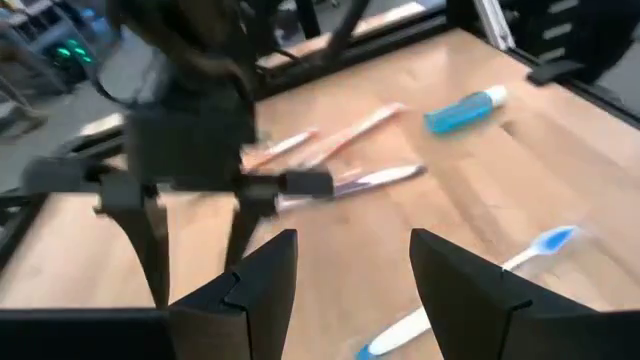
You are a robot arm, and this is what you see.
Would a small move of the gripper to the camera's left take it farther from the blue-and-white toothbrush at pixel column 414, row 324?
Yes
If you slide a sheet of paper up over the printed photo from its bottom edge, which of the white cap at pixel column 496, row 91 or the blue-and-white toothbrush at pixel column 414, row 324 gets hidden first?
The blue-and-white toothbrush
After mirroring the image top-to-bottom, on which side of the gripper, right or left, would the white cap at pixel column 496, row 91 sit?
Right
